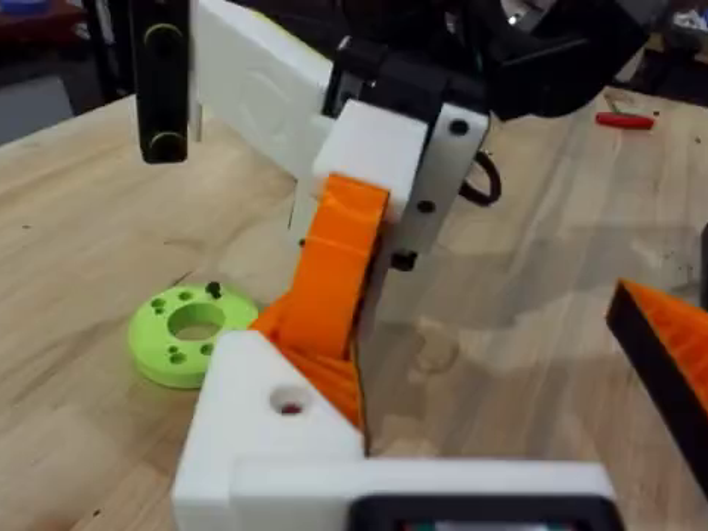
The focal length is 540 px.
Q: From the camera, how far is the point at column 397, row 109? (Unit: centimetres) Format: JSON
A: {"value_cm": 20.7}
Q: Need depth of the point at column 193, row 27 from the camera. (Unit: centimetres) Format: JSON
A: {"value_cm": 24.7}
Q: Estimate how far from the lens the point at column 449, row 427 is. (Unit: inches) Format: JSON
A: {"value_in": 13.4}
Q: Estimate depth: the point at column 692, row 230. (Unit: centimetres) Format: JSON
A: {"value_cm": 54.4}
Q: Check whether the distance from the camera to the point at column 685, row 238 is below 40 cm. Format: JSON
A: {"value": false}
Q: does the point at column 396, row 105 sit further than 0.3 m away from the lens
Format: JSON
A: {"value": false}
